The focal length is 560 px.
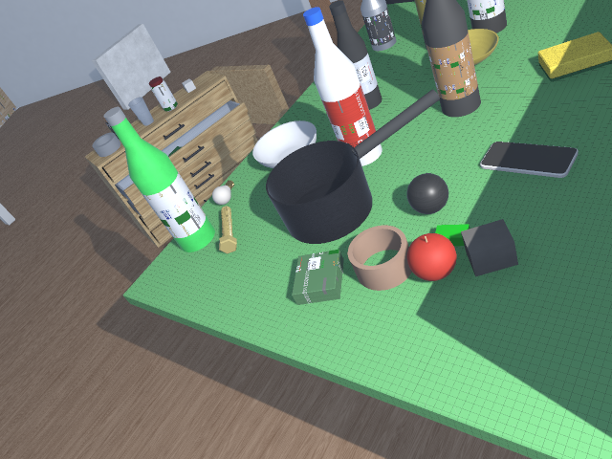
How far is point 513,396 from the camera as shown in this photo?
65.8cm

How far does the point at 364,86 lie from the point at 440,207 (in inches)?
16.05

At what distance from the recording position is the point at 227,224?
3.510 ft

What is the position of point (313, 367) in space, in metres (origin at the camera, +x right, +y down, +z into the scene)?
(0.010, 0.196, 0.796)

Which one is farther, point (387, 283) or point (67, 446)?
point (67, 446)

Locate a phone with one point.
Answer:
(530, 159)

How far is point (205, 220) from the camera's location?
1.076 m

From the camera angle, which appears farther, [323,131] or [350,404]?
[350,404]

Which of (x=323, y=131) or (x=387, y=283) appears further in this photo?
(x=323, y=131)

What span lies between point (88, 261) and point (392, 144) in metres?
2.081

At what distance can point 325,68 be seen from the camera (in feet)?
3.170

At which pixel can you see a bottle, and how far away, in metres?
(163, 186), 0.987 metres

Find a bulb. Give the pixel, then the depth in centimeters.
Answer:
(223, 193), 113.9 centimeters

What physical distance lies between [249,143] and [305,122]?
153.8cm

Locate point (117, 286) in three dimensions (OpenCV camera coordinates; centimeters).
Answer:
(-84.6, 25.5, 251.7)

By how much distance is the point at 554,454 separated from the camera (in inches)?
23.53

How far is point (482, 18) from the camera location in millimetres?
1249

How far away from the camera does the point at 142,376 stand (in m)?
2.061

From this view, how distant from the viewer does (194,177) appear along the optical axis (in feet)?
8.284

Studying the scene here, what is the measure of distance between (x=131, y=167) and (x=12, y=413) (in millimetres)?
1670
